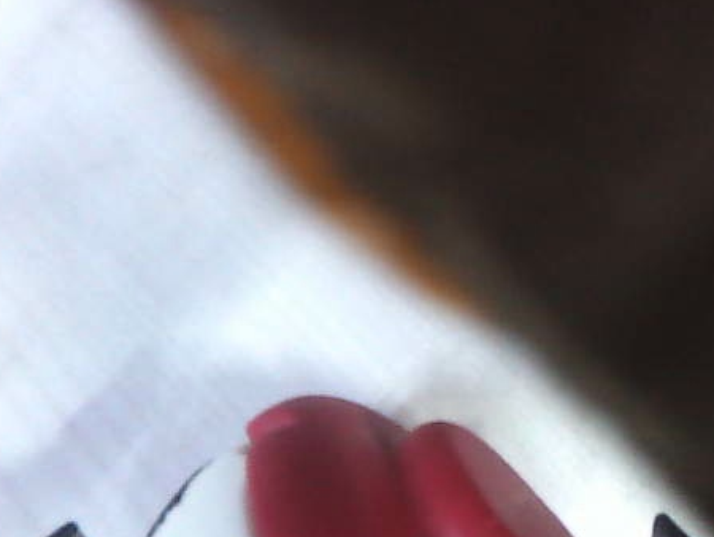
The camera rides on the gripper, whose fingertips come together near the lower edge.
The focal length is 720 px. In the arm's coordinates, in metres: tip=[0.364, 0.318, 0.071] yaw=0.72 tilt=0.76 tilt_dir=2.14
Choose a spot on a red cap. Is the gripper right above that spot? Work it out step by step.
Red cap: pixel (403, 526)
Spot straight below the gripper: (374, 528)
Gap right in the image ≈ 0.003 m
Gap up in the image ≈ 0.002 m
Image right, in the arm's axes = (cos(yaw), sin(yaw)) = (cos(0.72), sin(0.72)) = (0.752, 0.659)
Image up, in the arm's axes = (-sin(yaw), cos(yaw)) = (-0.659, 0.752)
Move = gap right × image right + gap up × image up = 0.003 × (0.752, 0.659) + 0.002 × (-0.659, 0.752) = (0.001, 0.003) m
Goal = tip + move = (0.364, 0.318) + (0.001, 0.003) = (0.365, 0.321) m
Distance to move = √(0.001² + 0.003²) = 0.003 m
Lined up (within 0.02 m)? 0.003 < 0.02, so yes
